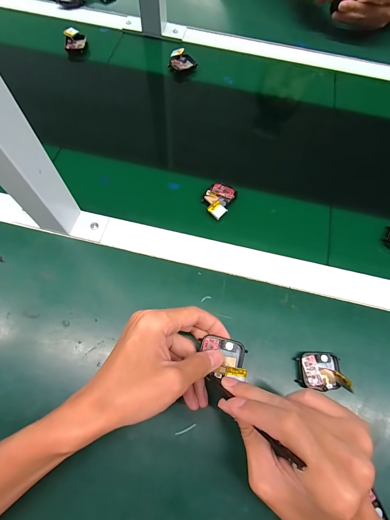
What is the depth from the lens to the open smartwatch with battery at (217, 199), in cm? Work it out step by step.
Opposite edges: (229, 186), (211, 215)
Physical size across the view ≈ 4.8 cm
Size in the image = √((229 − 211)² + (215 − 186)²) = 34 px
Focal length ≈ 280 px
Depth = focal length × physical size ÷ size in the image = 280 × 4.8 ÷ 34 = 39.5 cm
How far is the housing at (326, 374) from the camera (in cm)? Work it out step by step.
Opposite edges: (294, 380), (352, 383)
Physical size across the view ≈ 6.3 cm
Size in the image = √((352 − 294)² + (383 − 380)²) = 58 px
Depth = focal length × physical size ÷ size in the image = 280 × 6.3 ÷ 58 = 30.4 cm
